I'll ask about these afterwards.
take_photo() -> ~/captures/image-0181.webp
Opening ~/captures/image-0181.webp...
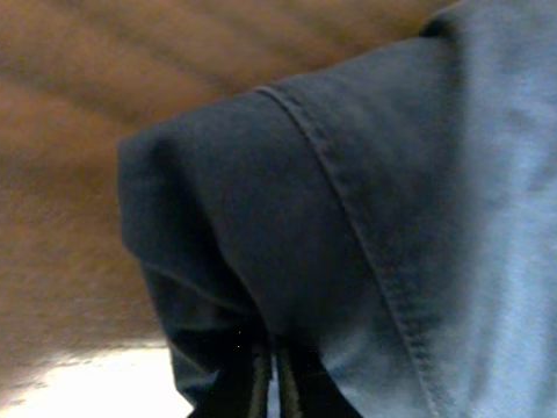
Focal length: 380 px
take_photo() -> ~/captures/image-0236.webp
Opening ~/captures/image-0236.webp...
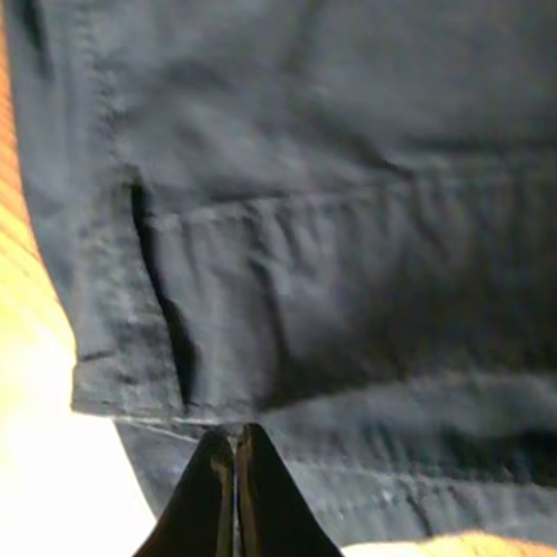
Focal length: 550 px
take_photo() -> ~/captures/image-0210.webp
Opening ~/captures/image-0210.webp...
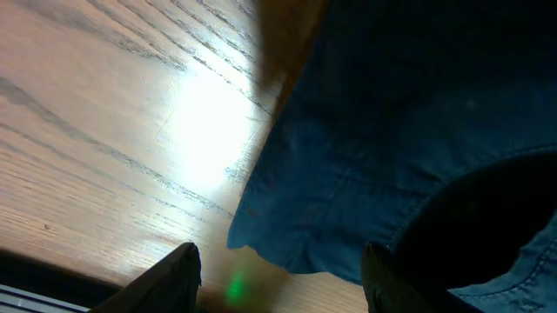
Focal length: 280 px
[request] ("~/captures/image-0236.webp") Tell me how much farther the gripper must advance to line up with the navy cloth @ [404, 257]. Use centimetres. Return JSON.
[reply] {"result_cm": 5.9}
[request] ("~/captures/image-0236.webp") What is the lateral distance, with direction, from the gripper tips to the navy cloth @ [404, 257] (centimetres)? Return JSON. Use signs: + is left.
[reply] {"left_cm": -4.5}
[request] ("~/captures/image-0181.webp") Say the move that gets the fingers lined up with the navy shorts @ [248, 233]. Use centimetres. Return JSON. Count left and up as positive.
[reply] {"left_cm": 0.4, "up_cm": 3.0}
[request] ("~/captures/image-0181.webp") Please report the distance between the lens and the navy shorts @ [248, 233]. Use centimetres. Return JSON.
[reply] {"result_cm": 8.4}
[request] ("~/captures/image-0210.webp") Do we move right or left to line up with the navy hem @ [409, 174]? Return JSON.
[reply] {"result": "right"}
